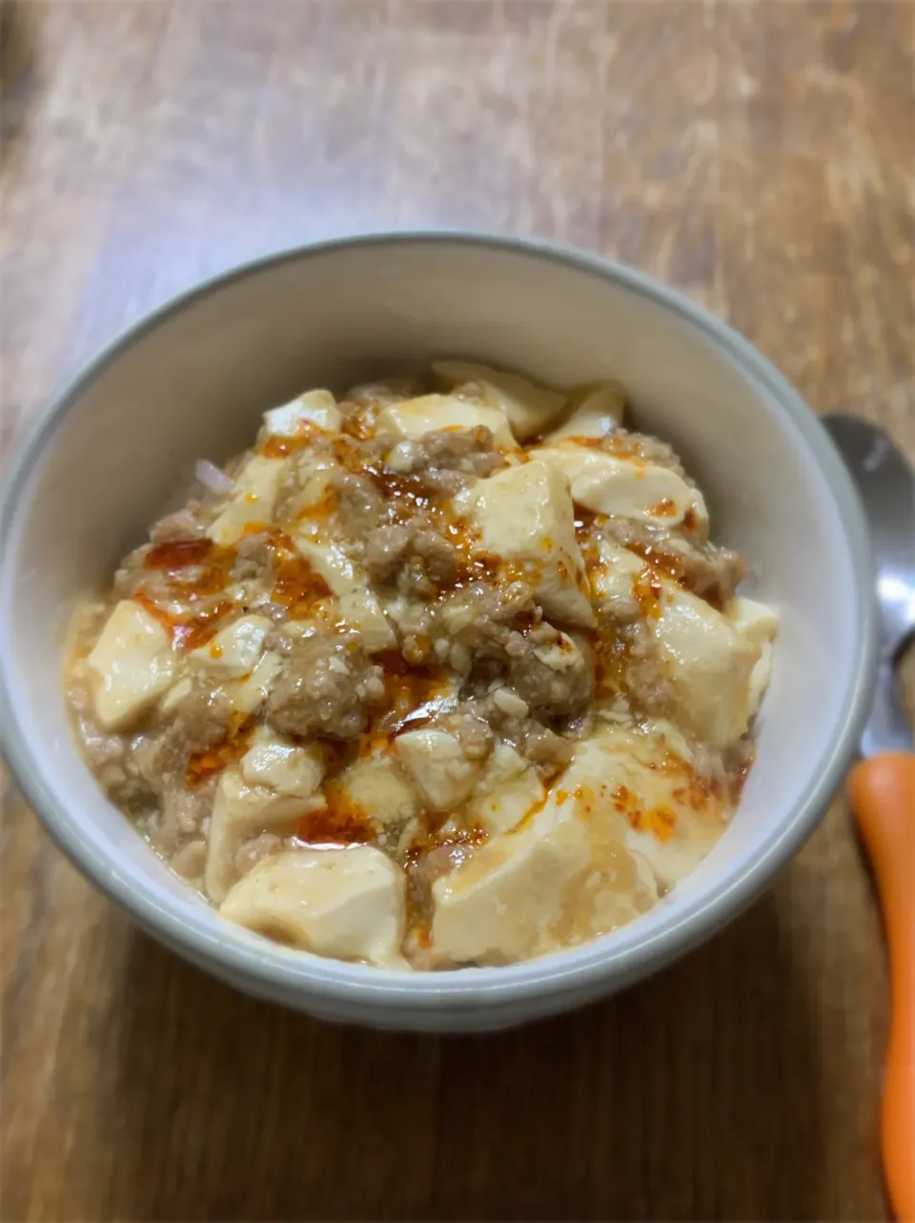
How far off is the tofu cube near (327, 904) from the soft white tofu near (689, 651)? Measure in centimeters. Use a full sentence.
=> Measured in 3D, the distance from the soft white tofu near (689, 651) to the tofu cube near (327, 904) is 6.6 centimeters.
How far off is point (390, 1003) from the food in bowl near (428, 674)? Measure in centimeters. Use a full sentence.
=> Measured in 3D, the distance from the food in bowl near (428, 674) to point (390, 1003) is 5.5 centimeters.
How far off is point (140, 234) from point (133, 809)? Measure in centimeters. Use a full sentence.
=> Measured in 3D, the distance from point (133, 809) to point (140, 234) is 14.7 centimeters.
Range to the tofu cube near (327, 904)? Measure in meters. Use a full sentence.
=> The tofu cube near (327, 904) has a depth from the camera of 0.234 meters.
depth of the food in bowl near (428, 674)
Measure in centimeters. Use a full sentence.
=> From the lens, the food in bowl near (428, 674) is about 25.2 centimeters away.
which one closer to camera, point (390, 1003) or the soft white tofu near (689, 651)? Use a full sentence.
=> Of point (390, 1003) and the soft white tofu near (689, 651), the shallower in depth is point (390, 1003).
